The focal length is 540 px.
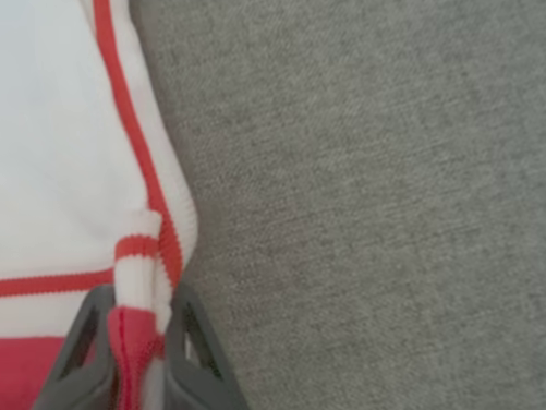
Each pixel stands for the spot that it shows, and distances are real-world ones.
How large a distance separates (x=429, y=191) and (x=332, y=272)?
2.6cm

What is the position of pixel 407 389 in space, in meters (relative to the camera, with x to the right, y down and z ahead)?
(0.027, 0.037, 0.111)

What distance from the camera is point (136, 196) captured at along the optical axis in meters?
0.114

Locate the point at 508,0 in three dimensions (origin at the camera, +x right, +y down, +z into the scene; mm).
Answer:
(49, -43, 132)

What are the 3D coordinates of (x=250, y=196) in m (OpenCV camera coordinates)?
(-0.005, -0.002, 0.118)

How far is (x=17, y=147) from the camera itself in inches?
4.57

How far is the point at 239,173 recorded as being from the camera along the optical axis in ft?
0.391

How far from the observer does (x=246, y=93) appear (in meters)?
0.124

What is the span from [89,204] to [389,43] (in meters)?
0.074

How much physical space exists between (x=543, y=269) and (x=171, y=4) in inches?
3.86

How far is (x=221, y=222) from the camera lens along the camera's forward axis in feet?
0.381

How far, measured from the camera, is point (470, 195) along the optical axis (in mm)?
121

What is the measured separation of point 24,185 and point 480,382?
10.4 centimetres

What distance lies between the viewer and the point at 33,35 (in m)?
0.122

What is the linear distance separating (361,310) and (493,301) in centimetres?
2.6

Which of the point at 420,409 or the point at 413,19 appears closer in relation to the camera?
the point at 420,409

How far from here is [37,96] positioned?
0.390ft

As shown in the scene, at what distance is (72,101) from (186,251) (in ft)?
0.143

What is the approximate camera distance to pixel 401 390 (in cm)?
11.1
